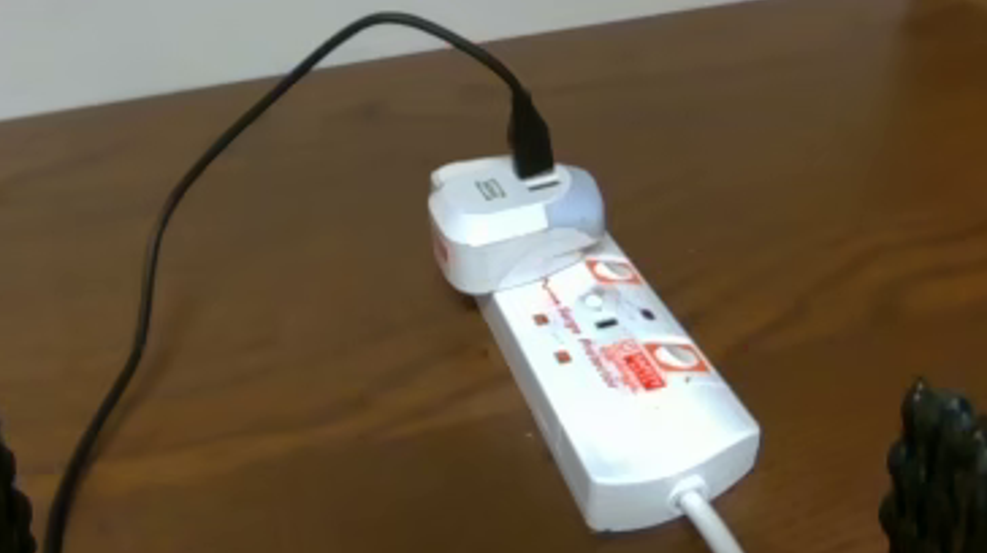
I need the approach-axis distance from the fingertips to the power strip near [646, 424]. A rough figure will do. 16 centimetres.
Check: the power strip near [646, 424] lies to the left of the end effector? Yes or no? No.
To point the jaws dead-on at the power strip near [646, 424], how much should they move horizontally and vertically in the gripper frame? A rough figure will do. 7 centimetres to the right and 12 centimetres down.
